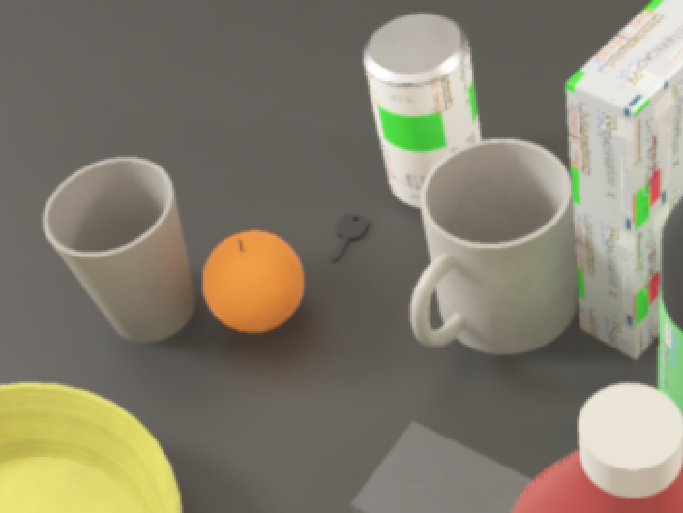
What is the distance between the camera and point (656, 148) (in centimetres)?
66.1

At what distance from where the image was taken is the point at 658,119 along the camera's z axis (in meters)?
0.647

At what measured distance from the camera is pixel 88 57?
106.3cm

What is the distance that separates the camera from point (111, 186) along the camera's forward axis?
0.829 metres

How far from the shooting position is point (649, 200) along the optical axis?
683 millimetres

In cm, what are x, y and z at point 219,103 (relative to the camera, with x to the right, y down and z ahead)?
(-9.5, -11.9, 99.4)

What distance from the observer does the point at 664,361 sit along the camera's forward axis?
0.635 m

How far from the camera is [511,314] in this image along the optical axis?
2.499ft

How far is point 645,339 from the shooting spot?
76.9cm

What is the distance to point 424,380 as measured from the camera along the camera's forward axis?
78.9 cm

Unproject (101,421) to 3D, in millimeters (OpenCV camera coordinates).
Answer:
(-144, 99, 768)
